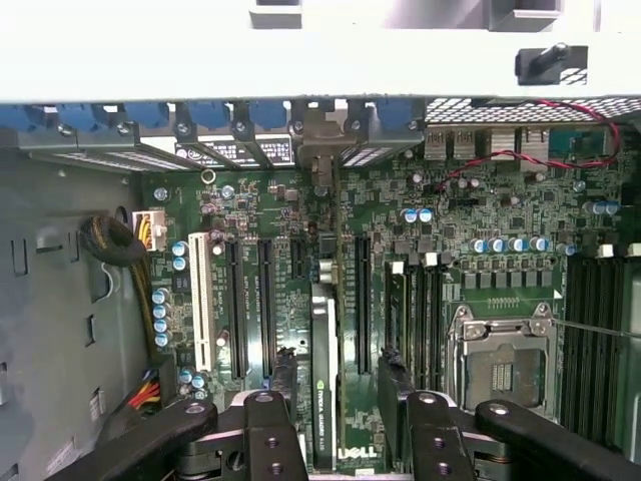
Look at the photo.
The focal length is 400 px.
The distance from the camera to the gpu seen at (323, 381) comes out to 19 centimetres.
Seen from the camera, the processor socket seen at (500, 367) lies at a depth of 27 centimetres.
The depth of the spot at (223, 351) is 26 centimetres.
The spot at (479, 296) sits 26 centimetres from the camera.
The depth of the spot at (67, 213) is 18 centimetres.
As for the spot at (410, 117) and the spot at (93, 378), the farther away is the spot at (93, 378).
The camera is separated from the spot at (377, 108) by 13 centimetres.
